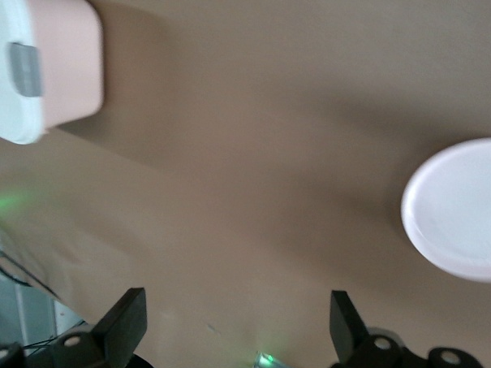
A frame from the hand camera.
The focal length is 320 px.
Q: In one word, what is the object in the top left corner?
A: Container
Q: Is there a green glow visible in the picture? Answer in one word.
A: Yes
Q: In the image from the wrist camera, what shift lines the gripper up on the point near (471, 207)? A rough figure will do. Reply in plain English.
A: The move is 0.28 metres to the right and 0.00 metres up.
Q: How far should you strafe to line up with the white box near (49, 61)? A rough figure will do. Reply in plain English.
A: Should be 0.28 metres to the left.
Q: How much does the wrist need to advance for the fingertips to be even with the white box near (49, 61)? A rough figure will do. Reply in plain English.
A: Approx. 0.29 metres.
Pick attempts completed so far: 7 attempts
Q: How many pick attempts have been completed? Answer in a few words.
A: 7 attempts
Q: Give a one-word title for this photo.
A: Tabletop
